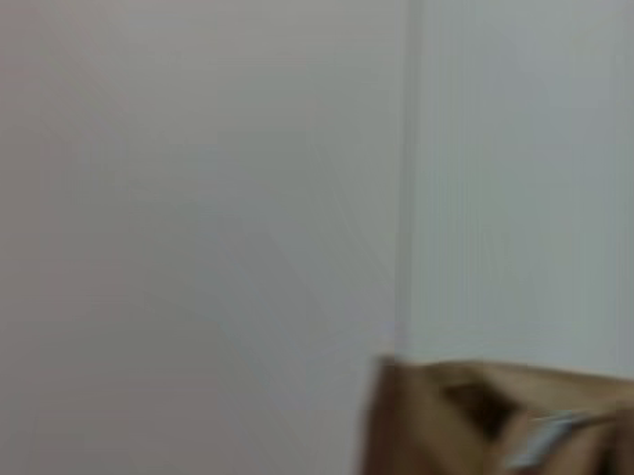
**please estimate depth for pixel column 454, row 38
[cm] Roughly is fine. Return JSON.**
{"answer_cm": 70}

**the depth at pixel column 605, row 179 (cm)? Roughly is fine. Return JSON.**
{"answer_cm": 86}

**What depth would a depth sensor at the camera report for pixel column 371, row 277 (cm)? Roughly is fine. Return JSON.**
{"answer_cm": 63}

